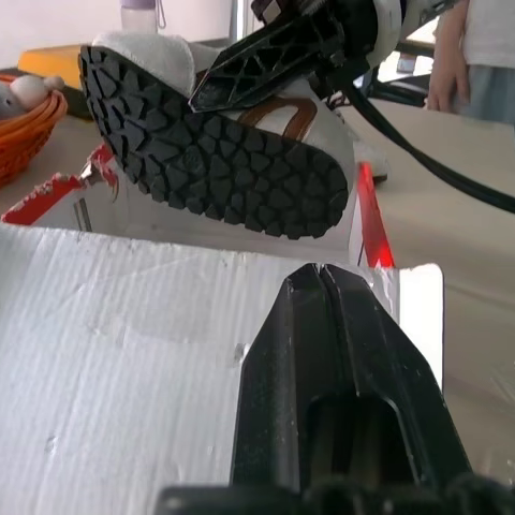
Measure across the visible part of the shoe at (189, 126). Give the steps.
Actual size ≈ 12.7 cm
Edge pixels: (84, 93), (354, 180)
Apparent size = sqrt((354 - 84)^2 + (180 - 93)^2) = 284 px
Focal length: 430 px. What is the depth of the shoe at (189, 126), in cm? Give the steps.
Depth = focal length * actual size / apparent size = 430 * 12.7 / 284 = 19.2 cm
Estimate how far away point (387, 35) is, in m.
0.19
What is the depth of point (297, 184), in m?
0.18
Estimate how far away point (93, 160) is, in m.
0.22
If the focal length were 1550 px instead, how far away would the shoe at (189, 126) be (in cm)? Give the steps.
Depth = focal length * actual size / apparent size = 1550 * 12.7 / 284 = 69.3 cm
